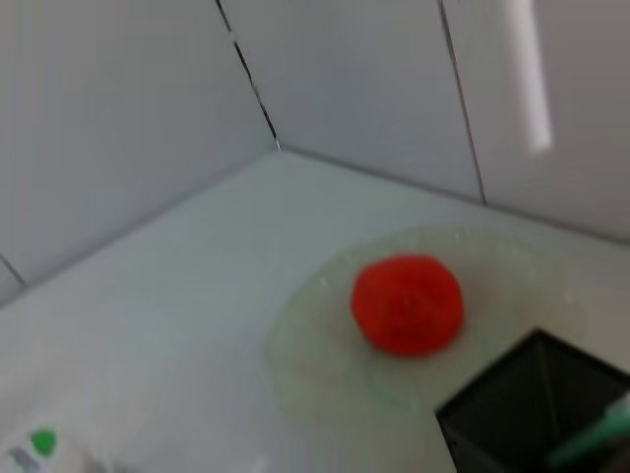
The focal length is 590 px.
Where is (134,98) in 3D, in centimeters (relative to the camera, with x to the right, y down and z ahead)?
(-24.6, -18.3, 78.8)

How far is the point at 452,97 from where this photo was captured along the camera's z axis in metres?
0.55

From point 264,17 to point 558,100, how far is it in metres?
0.41

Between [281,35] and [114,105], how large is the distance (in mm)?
236

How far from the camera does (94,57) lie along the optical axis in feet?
2.45

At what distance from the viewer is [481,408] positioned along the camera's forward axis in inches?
11.57

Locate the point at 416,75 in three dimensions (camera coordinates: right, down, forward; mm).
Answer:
(91, -154, 569)

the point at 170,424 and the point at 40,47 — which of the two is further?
the point at 40,47

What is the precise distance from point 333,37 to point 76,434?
0.46 metres

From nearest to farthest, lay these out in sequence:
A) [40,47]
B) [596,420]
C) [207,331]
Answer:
[596,420] → [207,331] → [40,47]

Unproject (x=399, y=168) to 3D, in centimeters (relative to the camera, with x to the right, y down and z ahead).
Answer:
(9.0, -8.1, 68.8)

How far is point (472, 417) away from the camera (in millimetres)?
291

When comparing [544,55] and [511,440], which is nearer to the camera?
[511,440]

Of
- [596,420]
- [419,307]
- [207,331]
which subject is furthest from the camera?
[207,331]

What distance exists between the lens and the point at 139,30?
2.508 feet

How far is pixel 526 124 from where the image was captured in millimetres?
497

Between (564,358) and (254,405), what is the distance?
26.3 centimetres

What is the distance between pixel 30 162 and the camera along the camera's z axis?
74.3cm

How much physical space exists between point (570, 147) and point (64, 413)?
495 mm

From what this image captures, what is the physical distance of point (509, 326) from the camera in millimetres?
455

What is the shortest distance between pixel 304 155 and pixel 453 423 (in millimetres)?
628

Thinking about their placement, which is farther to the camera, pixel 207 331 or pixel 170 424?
pixel 207 331

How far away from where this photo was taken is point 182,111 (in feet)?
2.72
